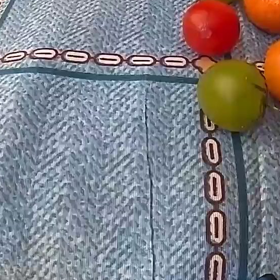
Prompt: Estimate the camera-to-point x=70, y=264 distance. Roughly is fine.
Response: 0.11 m

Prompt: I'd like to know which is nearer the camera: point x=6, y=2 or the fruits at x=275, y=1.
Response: the fruits at x=275, y=1

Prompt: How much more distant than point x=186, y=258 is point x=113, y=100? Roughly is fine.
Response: 0.03 m

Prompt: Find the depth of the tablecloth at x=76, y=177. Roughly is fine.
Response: 0.12 m

